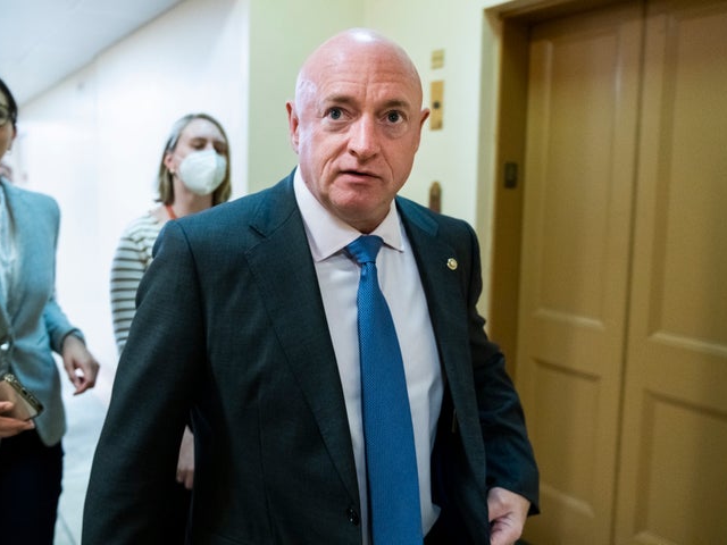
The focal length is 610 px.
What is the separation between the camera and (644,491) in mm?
2050

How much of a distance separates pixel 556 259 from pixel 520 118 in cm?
54

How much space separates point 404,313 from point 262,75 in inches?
70.2

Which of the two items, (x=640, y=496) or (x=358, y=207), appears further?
(x=640, y=496)

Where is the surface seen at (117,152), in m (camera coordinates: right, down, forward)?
(-1.76, -0.86, 4.36)

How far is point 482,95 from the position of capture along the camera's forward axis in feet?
7.18

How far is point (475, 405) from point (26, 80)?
609cm

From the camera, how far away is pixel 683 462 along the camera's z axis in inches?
76.6

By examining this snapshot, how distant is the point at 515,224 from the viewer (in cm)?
234

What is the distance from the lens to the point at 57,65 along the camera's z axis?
5.03 meters

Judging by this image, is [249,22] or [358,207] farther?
[249,22]

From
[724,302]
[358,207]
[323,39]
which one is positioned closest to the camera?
[358,207]

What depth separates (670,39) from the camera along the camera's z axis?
191cm

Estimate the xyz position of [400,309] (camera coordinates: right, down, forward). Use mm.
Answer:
(63, 63, 1054)

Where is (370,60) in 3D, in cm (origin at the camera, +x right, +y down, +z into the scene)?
(1, -32, 92)

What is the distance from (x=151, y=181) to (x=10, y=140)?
226cm

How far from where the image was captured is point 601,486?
7.10ft

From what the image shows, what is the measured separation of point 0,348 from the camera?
144 cm

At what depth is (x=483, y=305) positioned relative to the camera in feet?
7.51

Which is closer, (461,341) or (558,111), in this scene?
(461,341)

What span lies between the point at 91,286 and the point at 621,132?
4312mm

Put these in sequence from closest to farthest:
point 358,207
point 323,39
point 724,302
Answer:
point 358,207, point 724,302, point 323,39

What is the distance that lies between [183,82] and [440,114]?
1.63 m
